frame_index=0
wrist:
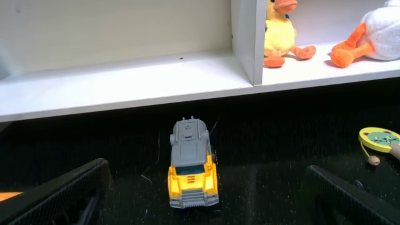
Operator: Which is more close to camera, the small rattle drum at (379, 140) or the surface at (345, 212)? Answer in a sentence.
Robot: Checking the small rattle drum at (379, 140) against the surface at (345, 212), the one with less depth is the surface at (345, 212).
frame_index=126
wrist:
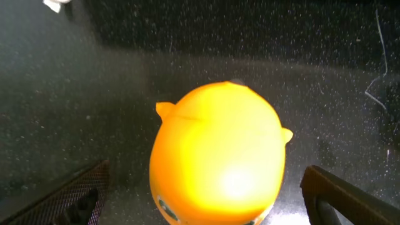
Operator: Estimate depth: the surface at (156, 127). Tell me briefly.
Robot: Measured from the camera, the surface at (156, 127) is 8.3in away.
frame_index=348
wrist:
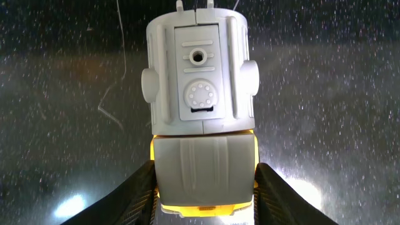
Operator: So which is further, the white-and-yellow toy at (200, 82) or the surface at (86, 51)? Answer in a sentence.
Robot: In this photo, of the white-and-yellow toy at (200, 82) and the surface at (86, 51), the more distant one is the surface at (86, 51).
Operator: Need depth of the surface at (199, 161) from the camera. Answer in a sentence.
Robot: The distance from the camera to the surface at (199, 161) is 3.1in.
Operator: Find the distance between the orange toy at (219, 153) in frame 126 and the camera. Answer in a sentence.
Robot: The camera is separated from the orange toy at (219, 153) in frame 126 by 2.9in.
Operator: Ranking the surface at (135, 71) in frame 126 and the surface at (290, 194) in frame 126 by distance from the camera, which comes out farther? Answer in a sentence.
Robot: Of the surface at (135, 71) in frame 126 and the surface at (290, 194) in frame 126, the more remote from the camera is the surface at (135, 71) in frame 126.
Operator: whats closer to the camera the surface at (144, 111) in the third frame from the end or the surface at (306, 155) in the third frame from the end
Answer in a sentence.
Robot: Depth-wise, of the surface at (144, 111) in the third frame from the end and the surface at (306, 155) in the third frame from the end, the nearer is the surface at (306, 155) in the third frame from the end.
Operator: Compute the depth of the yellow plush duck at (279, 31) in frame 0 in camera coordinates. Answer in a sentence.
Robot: The distance from the camera to the yellow plush duck at (279, 31) in frame 0 is 13.2in.
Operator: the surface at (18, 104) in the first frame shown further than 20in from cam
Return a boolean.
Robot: False
